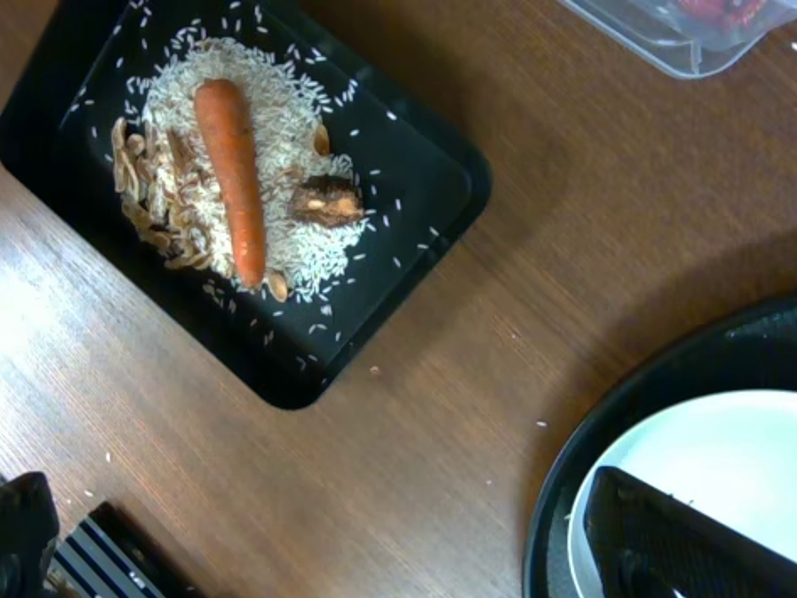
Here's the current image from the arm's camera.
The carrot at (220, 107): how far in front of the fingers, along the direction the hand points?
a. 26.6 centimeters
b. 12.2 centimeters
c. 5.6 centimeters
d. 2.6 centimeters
a
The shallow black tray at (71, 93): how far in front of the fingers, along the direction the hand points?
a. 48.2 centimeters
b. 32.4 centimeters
b
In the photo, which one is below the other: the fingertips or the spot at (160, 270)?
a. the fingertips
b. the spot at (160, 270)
a
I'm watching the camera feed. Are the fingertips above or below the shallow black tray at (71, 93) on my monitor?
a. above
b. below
b
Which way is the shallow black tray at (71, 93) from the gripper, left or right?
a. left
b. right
a
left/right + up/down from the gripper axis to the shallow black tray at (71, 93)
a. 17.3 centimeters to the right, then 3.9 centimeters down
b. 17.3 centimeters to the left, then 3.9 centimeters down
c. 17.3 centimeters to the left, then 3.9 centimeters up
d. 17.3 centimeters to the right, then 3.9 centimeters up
c
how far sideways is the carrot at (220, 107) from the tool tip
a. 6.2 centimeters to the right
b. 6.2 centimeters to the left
b
